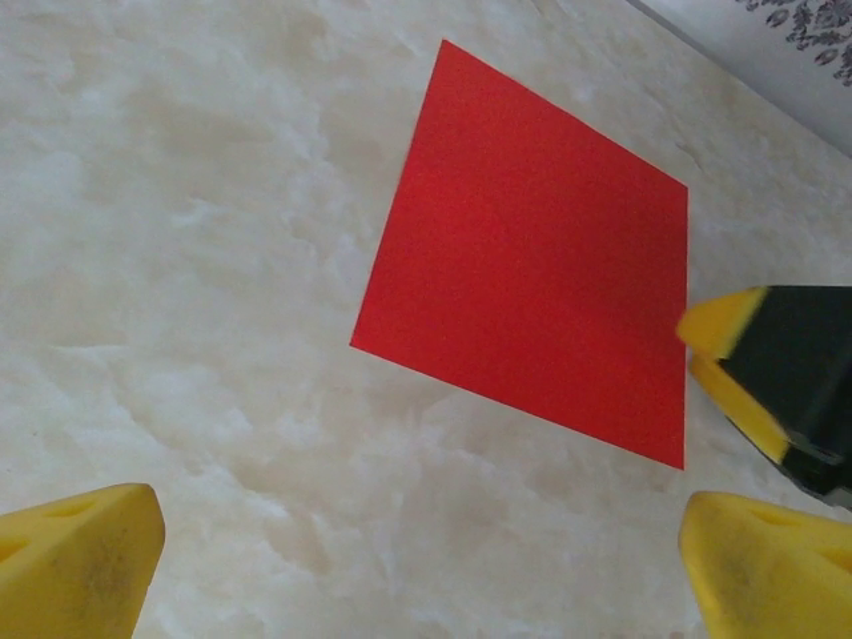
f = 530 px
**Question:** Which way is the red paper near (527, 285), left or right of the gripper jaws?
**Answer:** right

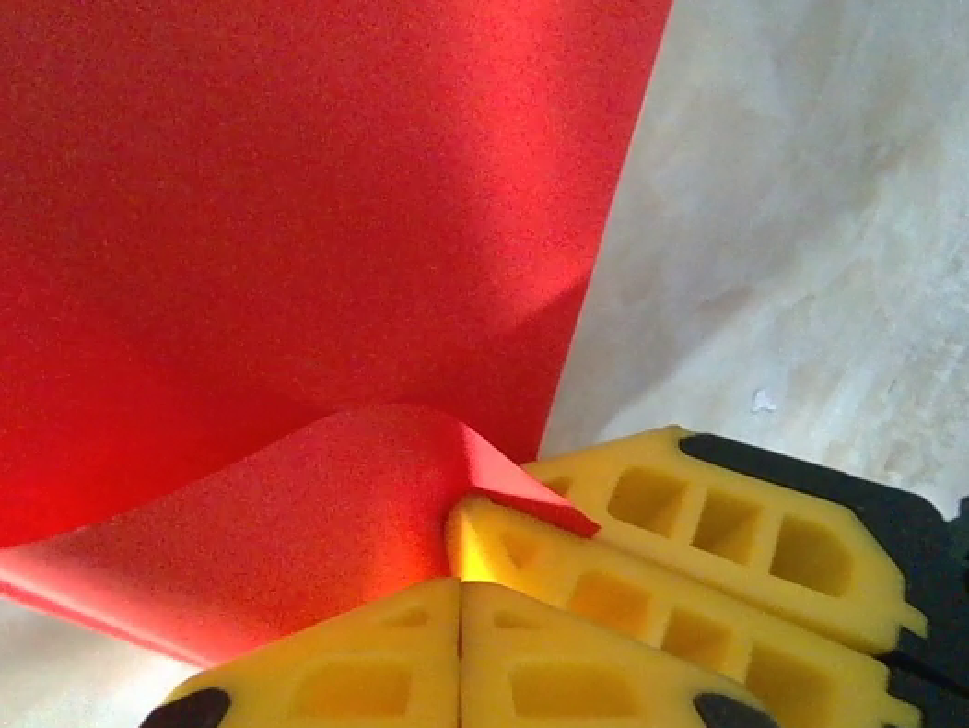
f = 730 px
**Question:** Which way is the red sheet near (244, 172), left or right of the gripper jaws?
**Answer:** left

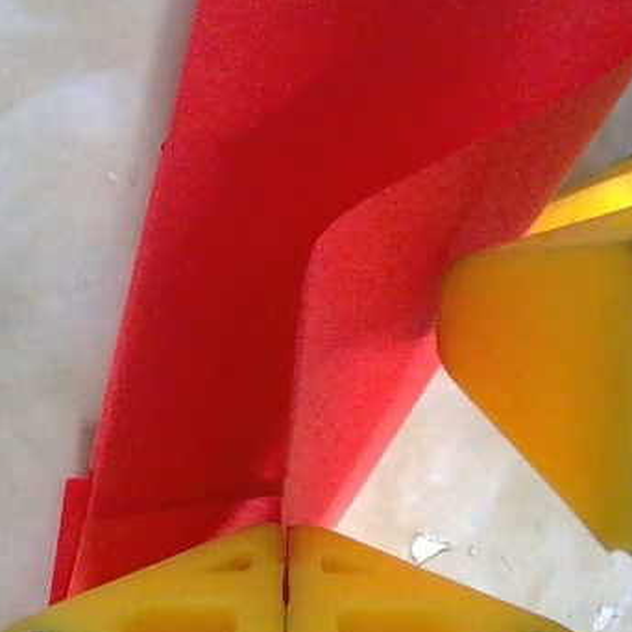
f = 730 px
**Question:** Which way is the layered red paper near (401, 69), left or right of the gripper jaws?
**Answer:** right

